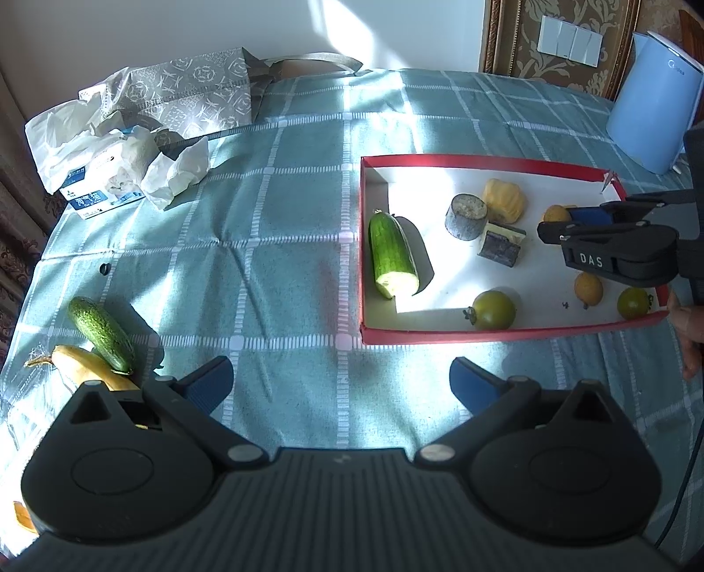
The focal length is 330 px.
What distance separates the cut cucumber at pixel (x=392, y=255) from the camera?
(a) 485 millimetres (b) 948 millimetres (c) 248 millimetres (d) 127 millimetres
c
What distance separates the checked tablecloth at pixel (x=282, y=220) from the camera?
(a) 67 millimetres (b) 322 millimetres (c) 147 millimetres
b
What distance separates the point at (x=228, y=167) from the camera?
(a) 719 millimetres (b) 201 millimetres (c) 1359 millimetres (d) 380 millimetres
d
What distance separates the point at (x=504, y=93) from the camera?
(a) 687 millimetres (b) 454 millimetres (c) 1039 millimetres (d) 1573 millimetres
b
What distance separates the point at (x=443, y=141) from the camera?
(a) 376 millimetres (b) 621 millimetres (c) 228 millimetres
a
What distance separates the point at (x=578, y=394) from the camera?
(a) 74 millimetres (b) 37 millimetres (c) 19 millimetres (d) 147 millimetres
a
